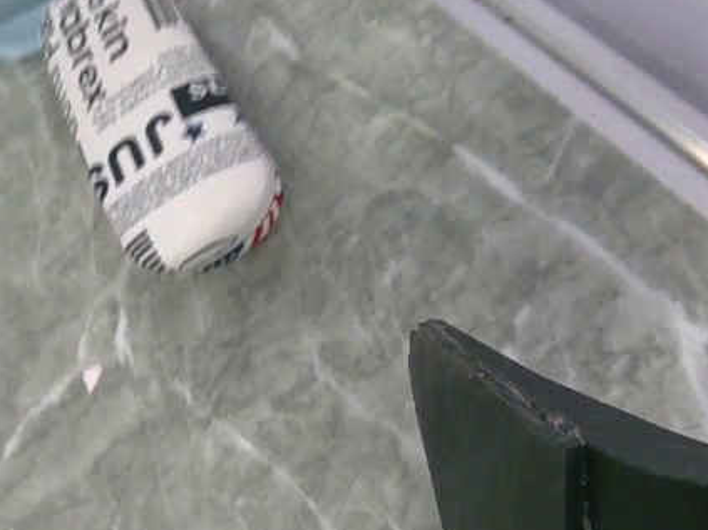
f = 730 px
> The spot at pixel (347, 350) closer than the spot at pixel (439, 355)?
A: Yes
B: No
B
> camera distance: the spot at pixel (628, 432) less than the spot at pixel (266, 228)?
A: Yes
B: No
A
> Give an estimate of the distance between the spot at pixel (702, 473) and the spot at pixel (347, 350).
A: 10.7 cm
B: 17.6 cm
B
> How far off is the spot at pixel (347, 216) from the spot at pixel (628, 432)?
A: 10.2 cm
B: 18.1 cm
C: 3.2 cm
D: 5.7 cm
B
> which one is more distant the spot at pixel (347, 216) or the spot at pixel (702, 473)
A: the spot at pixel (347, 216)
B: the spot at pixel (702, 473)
A
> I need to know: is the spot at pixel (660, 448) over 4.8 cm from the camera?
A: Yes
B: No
A
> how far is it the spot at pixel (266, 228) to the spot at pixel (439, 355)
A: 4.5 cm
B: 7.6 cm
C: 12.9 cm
C
